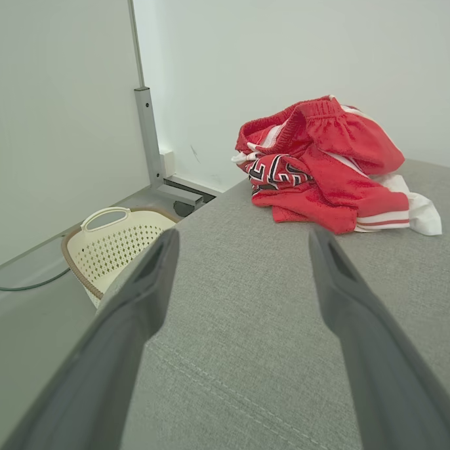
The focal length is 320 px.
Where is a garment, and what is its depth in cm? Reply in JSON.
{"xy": [314, 147], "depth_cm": 35.4}
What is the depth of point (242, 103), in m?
0.852
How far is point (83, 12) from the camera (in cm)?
71.0
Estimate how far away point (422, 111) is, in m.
0.629
